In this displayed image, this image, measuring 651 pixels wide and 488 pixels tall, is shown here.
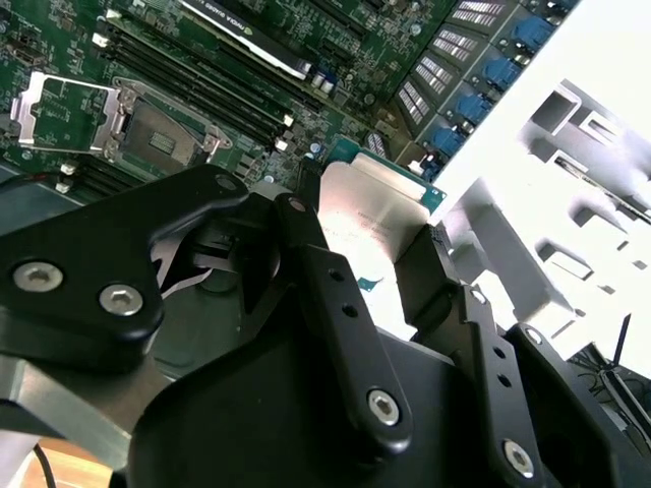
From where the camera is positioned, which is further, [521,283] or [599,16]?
[521,283]

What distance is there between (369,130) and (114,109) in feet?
0.67

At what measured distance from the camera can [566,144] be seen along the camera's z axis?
347 mm

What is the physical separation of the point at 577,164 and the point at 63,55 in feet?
1.38

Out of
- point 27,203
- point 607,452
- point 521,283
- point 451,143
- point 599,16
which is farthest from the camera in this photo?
point 27,203

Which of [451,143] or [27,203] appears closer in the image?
[451,143]

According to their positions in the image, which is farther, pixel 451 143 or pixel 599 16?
pixel 451 143

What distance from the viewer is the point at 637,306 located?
0.45m

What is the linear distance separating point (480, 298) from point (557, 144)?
0.969 feet

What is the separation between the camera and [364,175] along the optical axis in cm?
13.9

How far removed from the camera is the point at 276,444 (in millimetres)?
59

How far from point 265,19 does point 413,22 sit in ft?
0.35

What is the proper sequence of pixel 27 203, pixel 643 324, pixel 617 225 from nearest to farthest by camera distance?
pixel 27 203, pixel 617 225, pixel 643 324

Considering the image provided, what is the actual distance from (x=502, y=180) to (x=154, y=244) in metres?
0.35

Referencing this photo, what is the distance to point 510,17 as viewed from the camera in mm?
192

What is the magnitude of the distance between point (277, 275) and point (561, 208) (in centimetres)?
37.1

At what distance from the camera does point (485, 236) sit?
0.37 meters

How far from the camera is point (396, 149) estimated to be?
0.24 metres

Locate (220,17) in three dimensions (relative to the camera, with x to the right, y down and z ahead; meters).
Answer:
(-0.059, -0.128, 0.227)

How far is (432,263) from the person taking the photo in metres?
0.14

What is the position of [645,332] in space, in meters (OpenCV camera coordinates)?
(1.141, 0.324, 1.415)

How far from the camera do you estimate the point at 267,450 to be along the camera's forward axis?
0.189ft

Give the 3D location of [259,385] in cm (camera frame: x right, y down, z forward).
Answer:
(-1.1, 2.4, 6.6)
